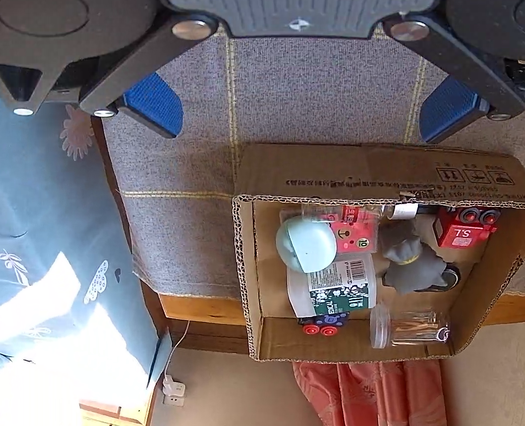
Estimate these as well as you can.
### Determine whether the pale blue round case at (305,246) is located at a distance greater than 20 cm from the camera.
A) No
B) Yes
B)

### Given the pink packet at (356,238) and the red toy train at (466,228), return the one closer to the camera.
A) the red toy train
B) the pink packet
A)

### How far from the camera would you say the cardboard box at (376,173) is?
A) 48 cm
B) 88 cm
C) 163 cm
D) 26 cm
D)

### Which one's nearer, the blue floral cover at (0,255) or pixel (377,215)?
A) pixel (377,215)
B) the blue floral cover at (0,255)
A)

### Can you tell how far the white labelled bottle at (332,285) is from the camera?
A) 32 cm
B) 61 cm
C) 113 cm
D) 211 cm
A)

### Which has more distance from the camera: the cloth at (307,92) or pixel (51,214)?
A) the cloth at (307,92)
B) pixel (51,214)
B)

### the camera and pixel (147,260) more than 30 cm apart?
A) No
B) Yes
B)

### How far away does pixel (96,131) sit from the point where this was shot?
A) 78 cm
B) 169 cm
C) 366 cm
A)

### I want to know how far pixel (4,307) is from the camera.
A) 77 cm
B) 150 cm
A)

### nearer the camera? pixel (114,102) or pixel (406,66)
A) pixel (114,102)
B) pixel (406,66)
A)

